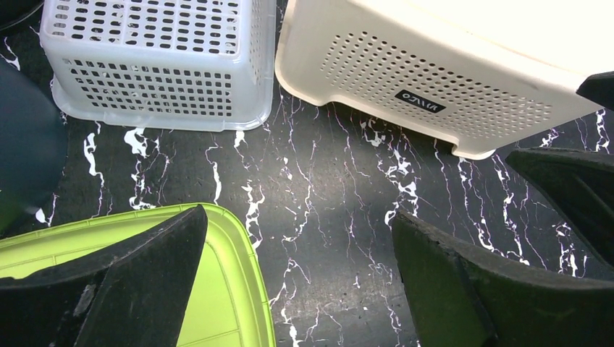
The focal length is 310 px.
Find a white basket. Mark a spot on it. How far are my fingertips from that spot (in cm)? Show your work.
Where the fingertips would meet: pixel (297, 216), depth: about 14.9 cm
White basket: pixel (161, 61), depth: about 30.7 cm
Ahead = object depth - fingertip depth = 30.7 - 14.9 = 15.8 cm
Right of the fingertips: about -13.7 cm
Down from the fingertips: about -13.2 cm
Straight-line distance = sqrt(ahead^2 + right^2 + down^2) = sqrt(15.8^2 + (-13.7)^2 + (-13.2)^2) = 24.7 cm
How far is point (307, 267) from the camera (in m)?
0.398
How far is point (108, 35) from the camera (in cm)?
29.9
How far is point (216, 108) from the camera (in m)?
0.380
